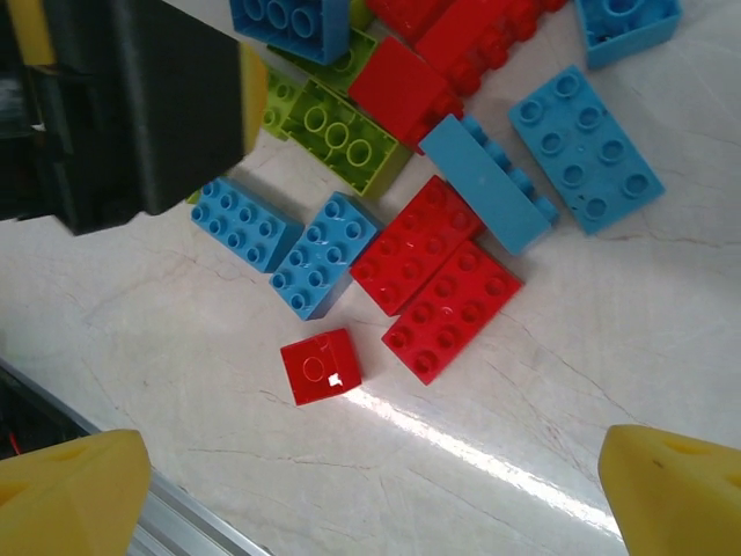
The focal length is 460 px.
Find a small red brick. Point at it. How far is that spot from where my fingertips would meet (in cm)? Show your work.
Where the fingertips would meet: pixel (372, 451), depth ≈ 9.3 cm
Small red brick: pixel (321, 366), depth ≈ 23.2 cm
Ahead = object depth - fingertip depth = 23.2 - 9.3 = 13.9 cm
Right of the fingertips ≈ -2.4 cm
Down from the fingertips ≈ 0.9 cm
Total distance = √(ahead² + right² + down²) = √(13.9² + (-2.4)² + 0.9²) = 14.1 cm
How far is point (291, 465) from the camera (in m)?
0.267
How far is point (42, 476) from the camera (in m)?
0.071
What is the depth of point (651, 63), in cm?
18.6
